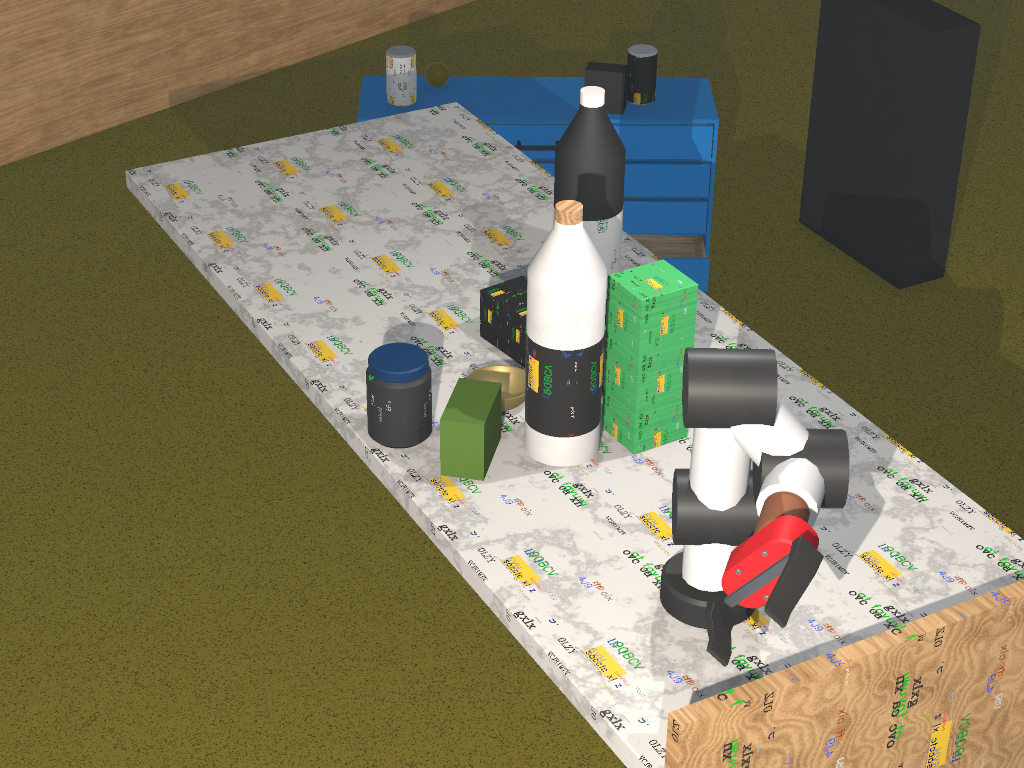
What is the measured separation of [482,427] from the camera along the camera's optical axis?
2154 mm

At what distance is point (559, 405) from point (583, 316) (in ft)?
0.381

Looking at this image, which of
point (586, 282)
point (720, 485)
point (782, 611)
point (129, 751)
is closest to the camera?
point (782, 611)

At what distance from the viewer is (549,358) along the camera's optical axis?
2147 mm

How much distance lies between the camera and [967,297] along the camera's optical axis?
4.535 metres

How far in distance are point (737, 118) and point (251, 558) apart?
2347mm

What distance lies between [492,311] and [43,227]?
2634 mm

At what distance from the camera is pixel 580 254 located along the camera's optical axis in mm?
2097

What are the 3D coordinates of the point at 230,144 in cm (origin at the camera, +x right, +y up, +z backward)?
(-76.0, 64.6, -521.1)

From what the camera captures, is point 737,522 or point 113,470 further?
point 113,470

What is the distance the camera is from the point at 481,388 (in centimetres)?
221.8

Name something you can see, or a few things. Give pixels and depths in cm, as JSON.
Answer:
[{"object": "bottle", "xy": [565, 343], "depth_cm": 213.2}, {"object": "box", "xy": [647, 354], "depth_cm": 217.6}]

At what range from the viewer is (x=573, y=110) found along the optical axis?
168.34 inches

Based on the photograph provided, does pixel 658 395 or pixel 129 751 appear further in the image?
pixel 129 751

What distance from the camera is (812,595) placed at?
2.020 metres

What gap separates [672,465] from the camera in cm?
222.3

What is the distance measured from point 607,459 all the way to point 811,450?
17.02 inches

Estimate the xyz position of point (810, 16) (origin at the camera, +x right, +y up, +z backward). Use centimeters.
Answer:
(94.0, 115.7, -607.8)
